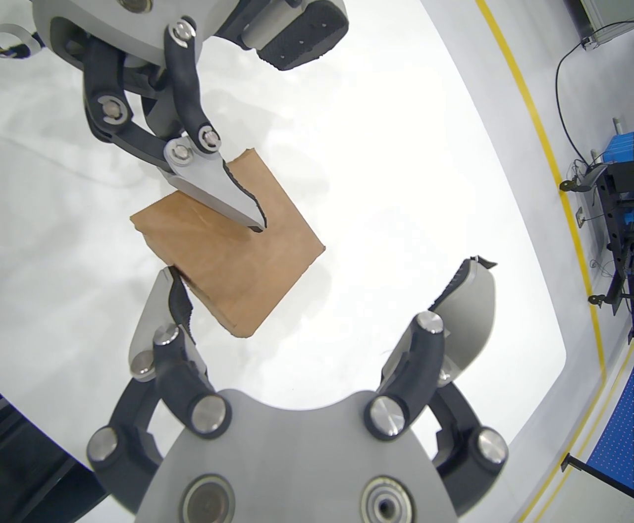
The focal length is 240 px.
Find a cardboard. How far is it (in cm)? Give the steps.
Pixel: (240, 271)
Opposite edges: (185, 280), (292, 203)
Span in pixels = √((292 − 185)² + (280 − 203)²) = 132 px
Physical span ≈ 7.6 cm
Distance = focal length × physical span ÷ span in pixels = 240 × 7.6 ÷ 132 = 13.8 cm
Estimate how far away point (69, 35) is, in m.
0.074
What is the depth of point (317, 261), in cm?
25.5
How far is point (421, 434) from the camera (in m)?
0.320
